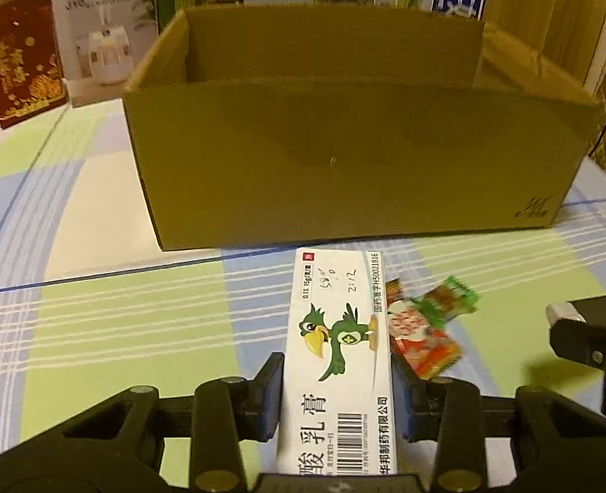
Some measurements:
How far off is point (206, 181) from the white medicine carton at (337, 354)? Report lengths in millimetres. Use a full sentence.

distance from the white medicine carton at (337, 354) to point (206, 181) is roughly 159 mm

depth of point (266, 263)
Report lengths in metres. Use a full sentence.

In this image, the depth of point (266, 263) is roughly 0.299 m.

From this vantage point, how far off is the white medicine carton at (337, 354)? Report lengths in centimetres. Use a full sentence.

The white medicine carton at (337, 354) is at a depth of 14.3 cm.

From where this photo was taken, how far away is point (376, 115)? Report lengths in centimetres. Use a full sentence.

The z-distance from the camera to point (376, 115) is 23.6 cm.

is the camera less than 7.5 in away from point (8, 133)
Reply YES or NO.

NO

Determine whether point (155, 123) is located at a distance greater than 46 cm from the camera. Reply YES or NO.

NO

